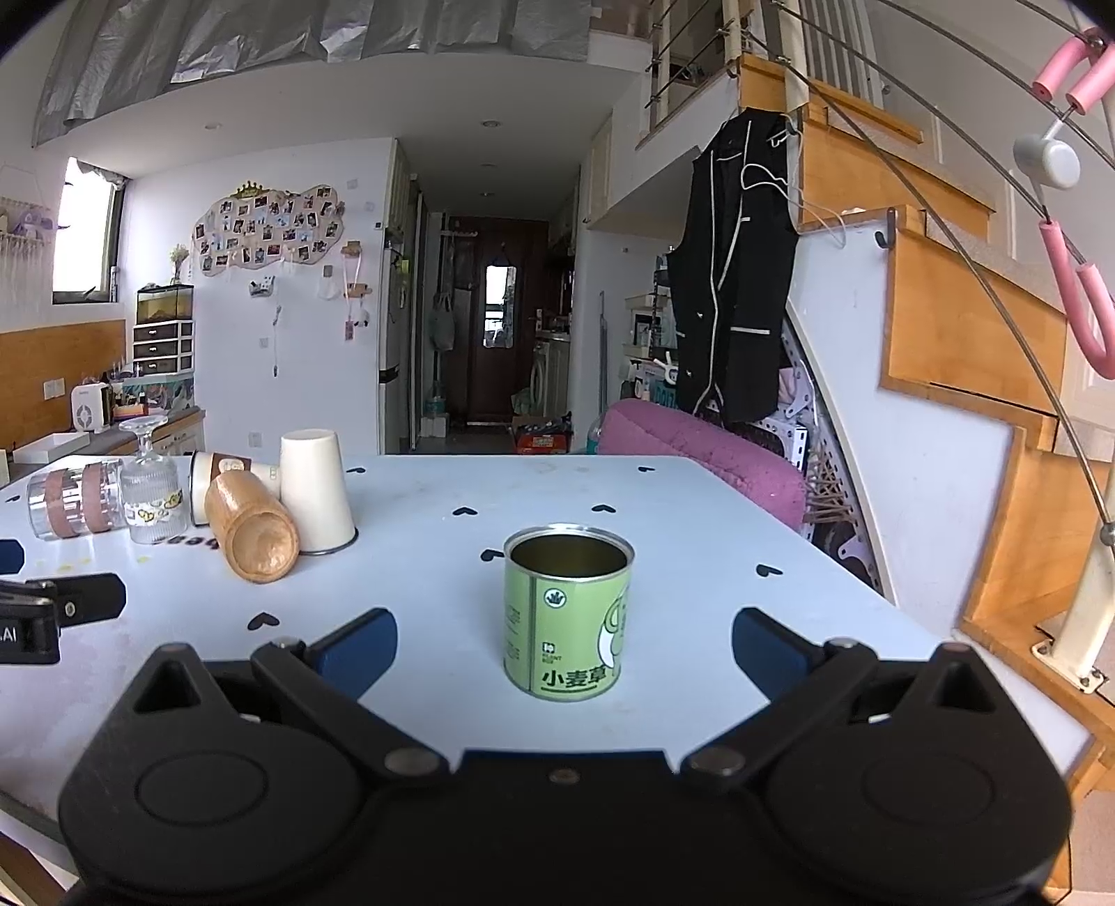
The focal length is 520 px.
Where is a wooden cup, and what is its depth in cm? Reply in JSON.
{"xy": [253, 527], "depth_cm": 36.1}
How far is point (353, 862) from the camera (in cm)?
3.8
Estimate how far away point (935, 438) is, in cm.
51.2
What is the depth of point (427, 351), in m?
4.057
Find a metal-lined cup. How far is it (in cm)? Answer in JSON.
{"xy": [578, 608], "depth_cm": 26.3}
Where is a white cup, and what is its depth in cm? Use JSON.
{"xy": [311, 473], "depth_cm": 41.9}
